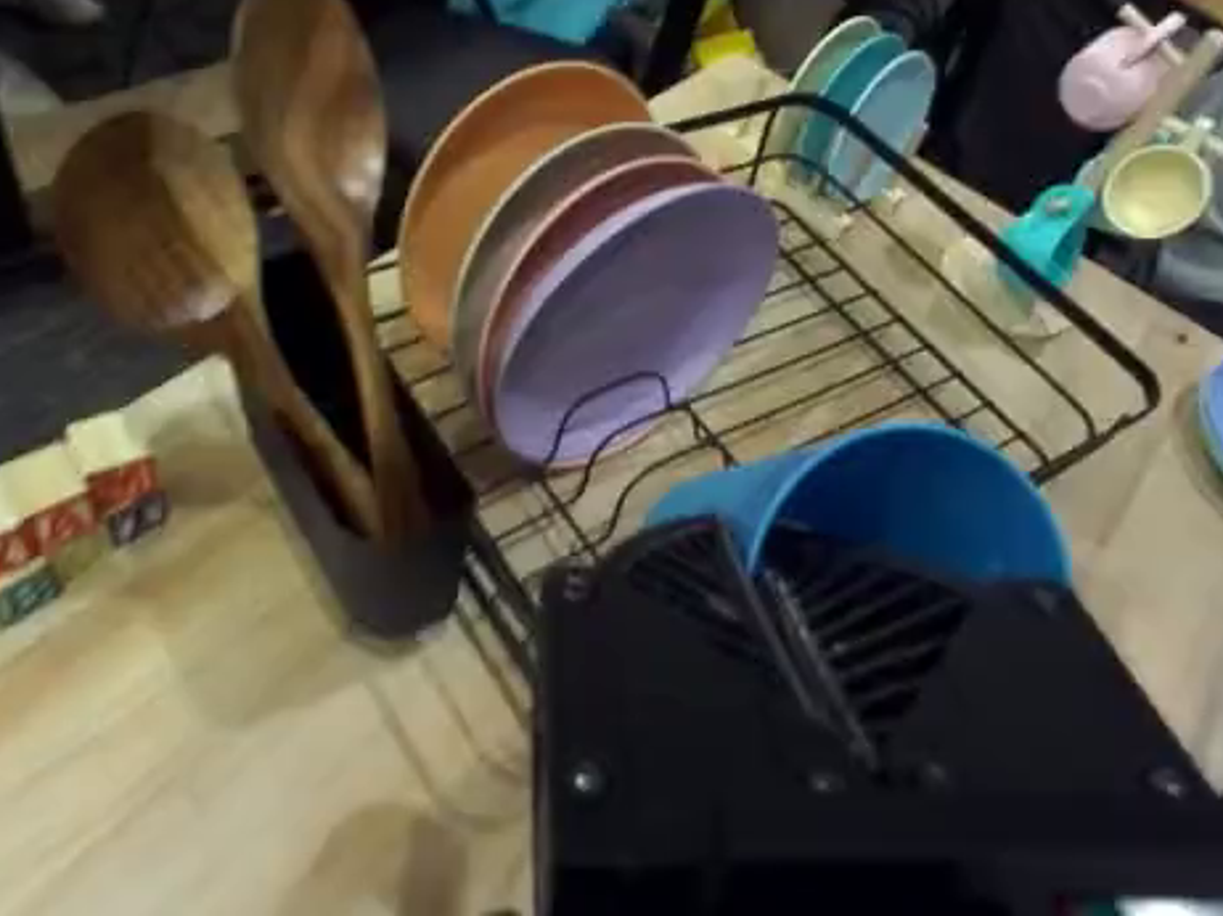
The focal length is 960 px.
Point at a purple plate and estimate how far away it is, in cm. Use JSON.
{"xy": [636, 308], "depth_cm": 50.5}
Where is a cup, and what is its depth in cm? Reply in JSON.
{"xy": [1160, 186], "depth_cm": 61.4}
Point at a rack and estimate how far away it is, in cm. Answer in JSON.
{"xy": [835, 364], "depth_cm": 63.8}
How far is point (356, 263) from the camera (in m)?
0.386
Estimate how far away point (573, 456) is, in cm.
53.8
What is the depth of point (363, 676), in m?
0.455
